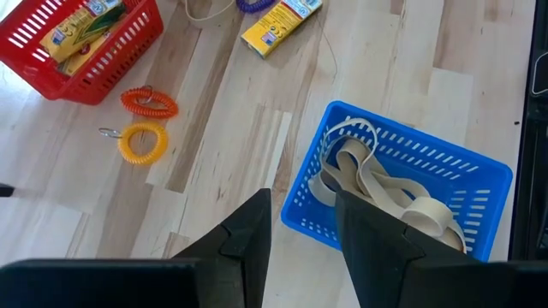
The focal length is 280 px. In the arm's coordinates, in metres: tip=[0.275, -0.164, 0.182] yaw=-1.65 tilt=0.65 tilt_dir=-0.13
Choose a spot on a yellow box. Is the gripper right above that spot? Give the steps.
Yellow box: at (263, 37)
Going straight down, the gripper lands at: (284, 222)
Gap right in the picture: about -0.019 m
Gap up in the picture: about 0.200 m
Picture right, in the arm's axes = (cos(yaw), sin(yaw)) = (cos(-1.65), sin(-1.65)) = (-0.079, -0.997)
Picture up, in the arm's axes = (-sin(yaw), cos(yaw)) = (0.997, -0.079)
Move = gap right * picture right + gap up * picture up = -0.019 * (-0.079, -0.997) + 0.200 * (0.997, -0.079) = (0.201, 0.003) m
Goal = tip + move = (0.275, -0.164) + (0.201, 0.003) = (0.476, -0.161) m
Length of the move = sqrt(0.201^2 + 0.003^2) = 0.201 m
Lined up (within 0.02 m)? 0.201 >= 0.02, so no
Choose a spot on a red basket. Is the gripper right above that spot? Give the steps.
Red basket: at (84, 88)
Going straight down, the gripper lands at: (284, 222)
Gap right in the picture: about -0.205 m
Gap up in the picture: about 0.137 m
Picture right, in the arm's axes = (cos(yaw), sin(yaw)) = (cos(-1.65), sin(-1.65)) = (-0.079, -0.997)
Picture up, in the arm's axes = (-sin(yaw), cos(yaw)) = (0.997, -0.079)
Move = gap right * picture right + gap up * picture up = -0.205 * (-0.079, -0.997) + 0.137 * (0.997, -0.079) = (0.153, 0.194) m
Goal = tip + move = (0.275, -0.164) + (0.153, 0.194) = (0.428, 0.030) m
Length of the move = sqrt(0.153^2 + 0.194^2) = 0.247 m
Lined up (within 0.02 m)? 0.247 >= 0.02, so no
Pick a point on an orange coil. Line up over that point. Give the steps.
Orange coil: at (143, 93)
Going straight down, the gripper lands at: (284, 222)
Gap right in the picture: about -0.153 m
Gap up in the picture: about 0.144 m
Picture right, in the arm's axes = (cos(yaw), sin(yaw)) = (cos(-1.65), sin(-1.65)) = (-0.079, -0.997)
Picture up, in the arm's axes = (-sin(yaw), cos(yaw)) = (0.997, -0.079)
Move = gap right * picture right + gap up * picture up = -0.153 * (-0.079, -0.997) + 0.144 * (0.997, -0.079) = (0.156, 0.141) m
Goal = tip + move = (0.275, -0.164) + (0.156, 0.141) = (0.431, -0.023) m
Length of the move = sqrt(0.156^2 + 0.141^2) = 0.210 m
Lined up already (within 0.02 m)? 0.210 >= 0.02, so no
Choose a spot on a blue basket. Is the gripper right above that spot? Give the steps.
Blue basket: at (465, 179)
Going straight down, the gripper lands at: (284, 222)
Gap right in the picture: about 0.164 m
Gap up in the picture: about 0.038 m
Picture right, in the arm's axes = (cos(yaw), sin(yaw)) = (cos(-1.65), sin(-1.65)) = (-0.079, -0.997)
Picture up, in the arm's axes = (-sin(yaw), cos(yaw)) = (0.997, -0.079)
Move = gap right * picture right + gap up * picture up = 0.164 * (-0.079, -0.997) + 0.038 * (0.997, -0.079) = (0.025, -0.167) m
Goal = tip + move = (0.275, -0.164) + (0.025, -0.167) = (0.300, -0.331) m
Length of the move = sqrt(0.025^2 + (-0.167)^2) = 0.169 m
Lined up (within 0.02 m)? 0.169 >= 0.02, so no
